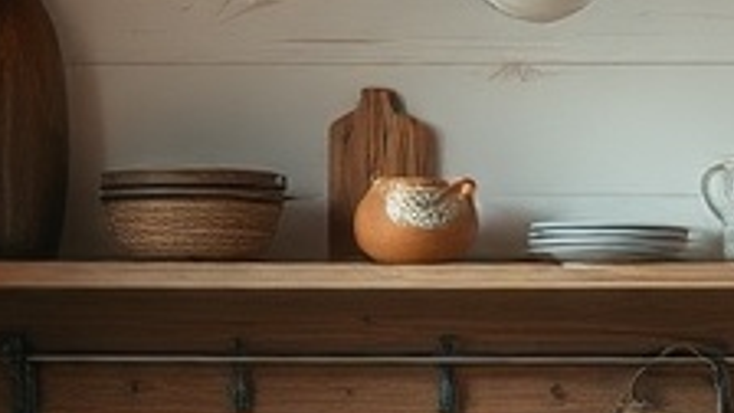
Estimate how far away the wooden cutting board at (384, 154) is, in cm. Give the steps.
Endpoints: (434, 133), (326, 245)
Actual span ≈ 26.5 cm
Span in the image = sqrt((434 - 326)^2 + (245 - 133)^2) = 156 px
Focal length ≈ 2880 px
Distance from the camera = focal length * actual span / span in the image = 2880 * 26.5 / 156 = 489.2 cm
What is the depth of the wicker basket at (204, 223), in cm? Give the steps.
Endpoints: (101, 222), (282, 222)
Actual span ≈ 29.3 cm
Span in the image = 282 - 101 = 181 px
Distance from the camera = focal length * actual span / span in the image = 2880 * 29.3 / 181 = 466.2 cm
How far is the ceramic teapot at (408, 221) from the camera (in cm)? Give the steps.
Endpoints: (353, 221), (479, 221)
Actual span ≈ 20.3 cm
Span in the image = 479 - 353 = 126 px
Distance from the camera = focal length * actual span / span in the image = 2880 * 20.3 / 126 = 464.0 cm
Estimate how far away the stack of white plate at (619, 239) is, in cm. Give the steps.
Endpoints: (526, 241), (693, 245)
Actual span ≈ 26.8 cm
Span in the image = sqrt((693 - 526)^2 + (245 - 241)^2) = 167 px
Distance from the camera = focal length * actual span / span in the image = 2880 * 26.8 / 167 = 462.2 cm
